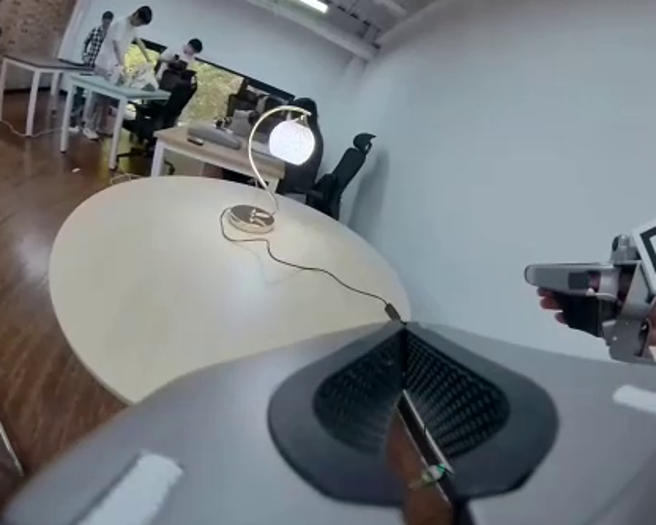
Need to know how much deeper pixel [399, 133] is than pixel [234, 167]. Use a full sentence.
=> Depth-wise, pixel [399, 133] exceeds pixel [234, 167] by 215 millimeters.
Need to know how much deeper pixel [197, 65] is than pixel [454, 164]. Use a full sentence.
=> Depth-wise, pixel [197, 65] exceeds pixel [454, 164] by 1868 millimeters.
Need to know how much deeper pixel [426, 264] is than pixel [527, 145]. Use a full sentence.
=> Depth-wise, pixel [426, 264] exceeds pixel [527, 145] by 485 millimeters.
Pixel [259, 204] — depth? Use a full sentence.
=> Pixel [259, 204] appears at a camera distance of 895 millimeters.
